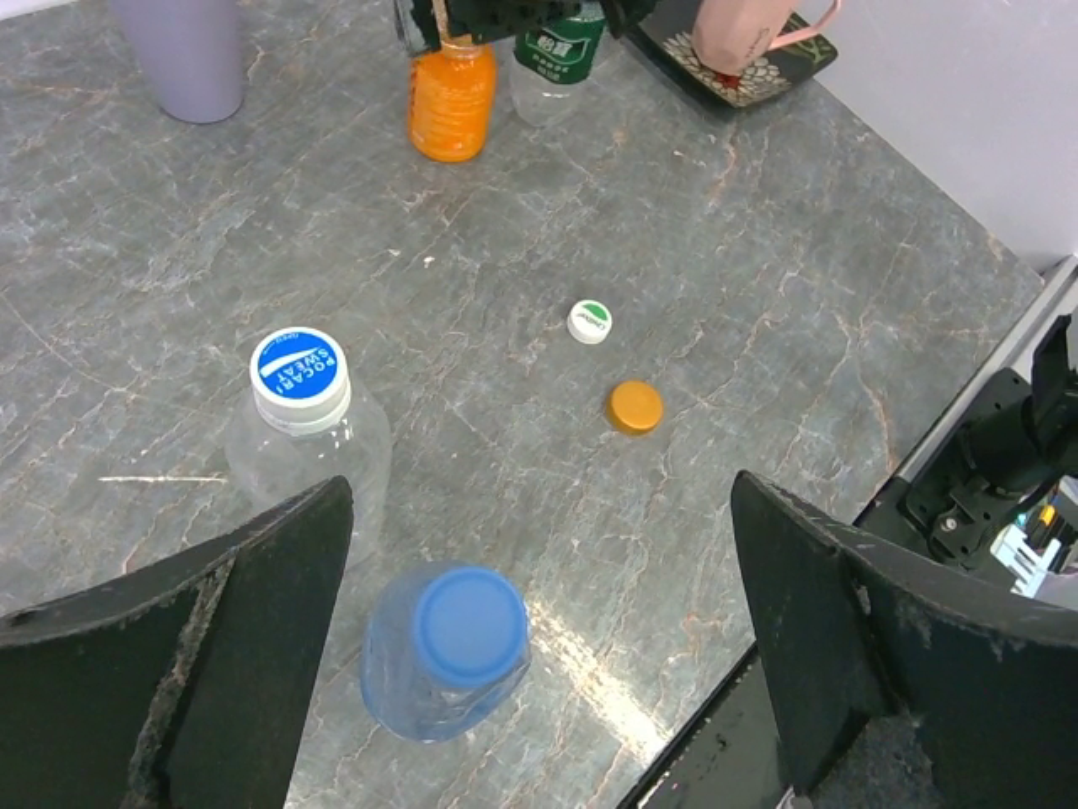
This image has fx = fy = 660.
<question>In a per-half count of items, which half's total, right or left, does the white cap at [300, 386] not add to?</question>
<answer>Right.</answer>
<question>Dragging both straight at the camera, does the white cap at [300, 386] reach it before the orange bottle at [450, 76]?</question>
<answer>Yes.</answer>
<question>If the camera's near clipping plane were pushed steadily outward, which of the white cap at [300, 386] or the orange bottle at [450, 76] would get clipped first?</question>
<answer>The white cap.</answer>
